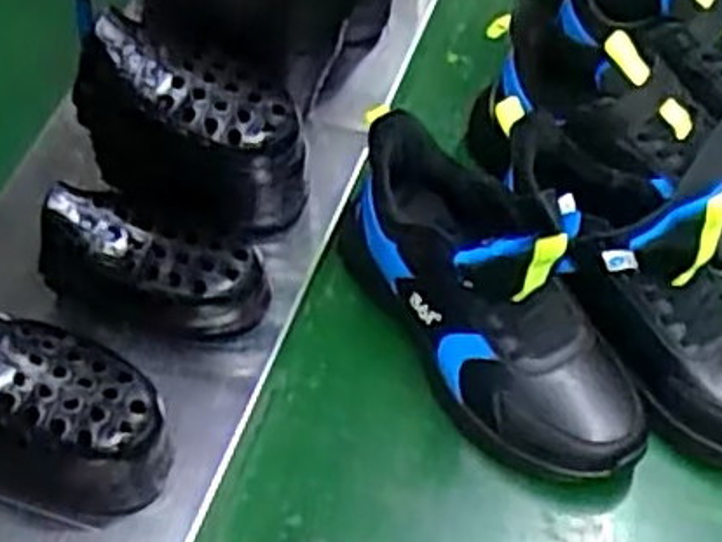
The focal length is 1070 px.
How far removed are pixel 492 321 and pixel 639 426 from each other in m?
0.110

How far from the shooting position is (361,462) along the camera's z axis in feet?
2.210

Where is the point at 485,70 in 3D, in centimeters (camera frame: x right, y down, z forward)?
(10.4, -16.8, 90.4)

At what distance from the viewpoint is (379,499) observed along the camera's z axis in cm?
66.1

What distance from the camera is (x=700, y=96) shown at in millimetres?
759

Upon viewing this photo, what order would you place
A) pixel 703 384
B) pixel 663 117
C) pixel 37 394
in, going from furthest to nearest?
pixel 663 117 > pixel 703 384 > pixel 37 394

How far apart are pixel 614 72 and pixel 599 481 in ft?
0.901

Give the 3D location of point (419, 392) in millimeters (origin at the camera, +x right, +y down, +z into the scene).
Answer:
(38, 80, 699)

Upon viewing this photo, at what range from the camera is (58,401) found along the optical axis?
1.884 ft

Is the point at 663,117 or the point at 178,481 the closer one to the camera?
the point at 178,481

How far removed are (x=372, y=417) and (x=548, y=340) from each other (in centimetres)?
12.7

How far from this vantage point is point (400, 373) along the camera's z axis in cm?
70.9

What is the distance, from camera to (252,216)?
743 millimetres

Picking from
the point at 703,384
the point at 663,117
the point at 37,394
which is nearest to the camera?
the point at 37,394

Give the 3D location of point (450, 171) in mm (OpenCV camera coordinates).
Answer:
(57, -63, 687)

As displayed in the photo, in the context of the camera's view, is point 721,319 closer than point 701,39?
Yes

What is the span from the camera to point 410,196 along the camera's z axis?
71.5 cm

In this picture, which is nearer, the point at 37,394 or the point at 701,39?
the point at 37,394

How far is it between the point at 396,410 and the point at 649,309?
172mm

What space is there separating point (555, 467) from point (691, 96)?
278 mm

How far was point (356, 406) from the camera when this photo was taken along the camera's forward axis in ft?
2.281

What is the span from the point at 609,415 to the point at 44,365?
1.079 feet

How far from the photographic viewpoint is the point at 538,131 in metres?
0.719
